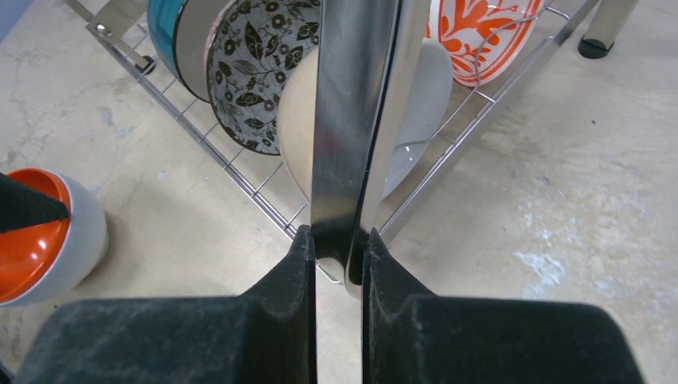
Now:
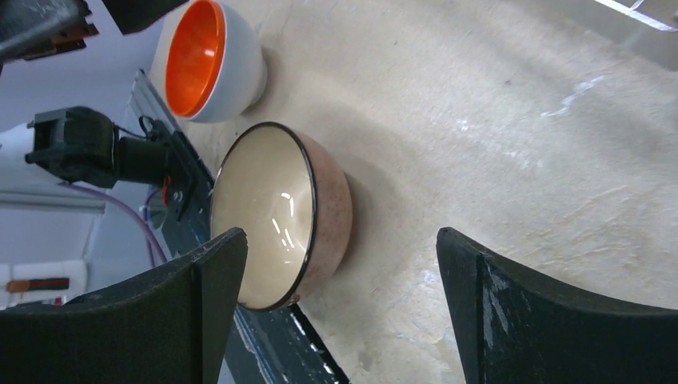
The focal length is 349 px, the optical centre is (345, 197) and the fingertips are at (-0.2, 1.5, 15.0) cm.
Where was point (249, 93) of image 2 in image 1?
[89, 265]
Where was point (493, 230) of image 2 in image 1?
out of view
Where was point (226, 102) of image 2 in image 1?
[59, 281]
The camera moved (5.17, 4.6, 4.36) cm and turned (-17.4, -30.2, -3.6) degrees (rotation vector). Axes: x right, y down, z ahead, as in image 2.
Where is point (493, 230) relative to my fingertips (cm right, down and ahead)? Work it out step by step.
Match in image 1: out of view, so can't triangulate
Estimated depth ≈ 19.2 cm
Right of the camera = (x - centre x) · depth / focal length = (493 - 345) · 19.2 / 349 = 8.1 cm
Down from the camera = (y - centre y) · depth / focal length = (230 - 197) · 19.2 / 349 = 1.8 cm
Offset = (right, down, depth) - fingertips = (8.1, 1.8, 19.2) - (-0.2, 1.5, 15.0) = (8.3, 0.3, 4.2) cm
Would the fingertips close on that exact spot? no
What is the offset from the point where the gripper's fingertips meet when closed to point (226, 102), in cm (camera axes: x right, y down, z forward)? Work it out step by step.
Match in image 1: (59, 281)
Lens distortion: small
With the camera's turn undone = (59, 281) rotated by (17.4, 30.2, 3.6) degrees = (291, 156)
Disparity in x = 291 - 226 = 65 px
Pixels from centre = 291 - 345 = -54 px
Depth = (focal length · move right - pixels from centre · move ahead) / disparity = (349 · 5.17 - (-54) · 4.36) / 65 = (1804.33 - (-235.44)) / 65 = 2039.77 / 65 = 31.4 cm
Right of the camera ≈ -10.8 cm
Down from the camera ≈ -8.7 cm
Offset = (right, down, depth) - fingertips = (-10.8, -8.7, 31.4) - (-0.2, 1.5, 15.0) = (-10.6, -10.2, 16.4) cm
Would the fingertips close on that exact spot? no
